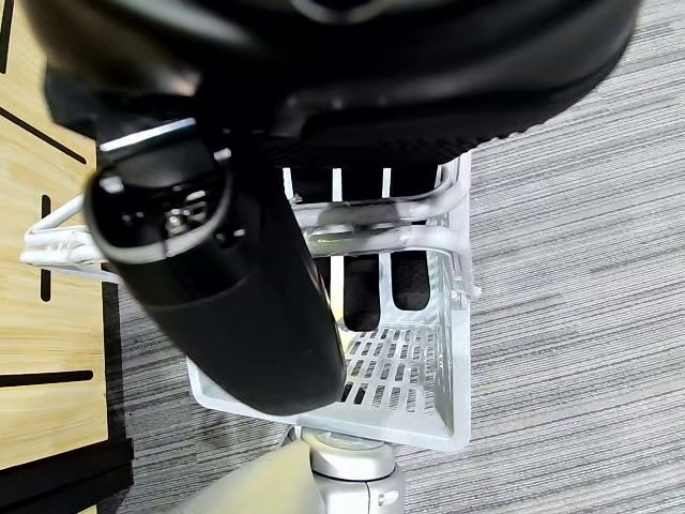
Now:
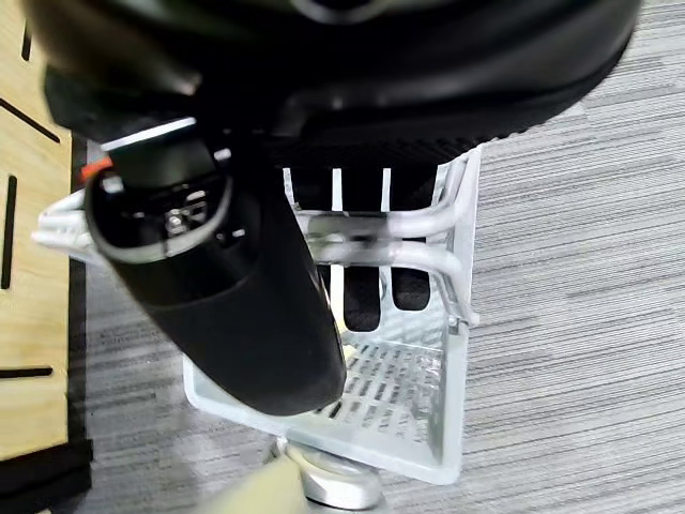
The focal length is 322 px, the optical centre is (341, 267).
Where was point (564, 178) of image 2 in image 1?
[578, 153]
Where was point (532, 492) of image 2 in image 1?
[566, 470]
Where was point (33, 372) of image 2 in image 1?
[75, 376]
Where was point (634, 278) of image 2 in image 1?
[658, 249]
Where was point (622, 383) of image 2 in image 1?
[654, 356]
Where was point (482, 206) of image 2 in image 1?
[496, 188]
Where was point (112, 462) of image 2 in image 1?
[152, 458]
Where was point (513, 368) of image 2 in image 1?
[538, 348]
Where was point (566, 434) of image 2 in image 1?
[598, 410]
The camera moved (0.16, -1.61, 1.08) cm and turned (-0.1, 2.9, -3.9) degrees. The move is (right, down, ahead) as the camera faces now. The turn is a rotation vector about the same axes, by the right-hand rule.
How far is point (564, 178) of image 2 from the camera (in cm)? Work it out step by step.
In image 1: (578, 153)
Lens distortion: small
With the camera's turn undone = (578, 153) rotated by (0.1, -2.9, 3.9) degrees = (561, 172)
Disparity in y = 172 − 178 = -6 px, too small to triangulate
Depth ≈ 63.7 cm
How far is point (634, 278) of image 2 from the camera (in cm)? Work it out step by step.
In image 1: (658, 249)
Lens distortion: small
With the camera's turn undone = (658, 249) rotated by (0.1, -2.9, 3.9) degrees = (628, 269)
Disparity in y = 269 − 278 = -9 px, too small to triangulate
Depth ≈ 57.8 cm
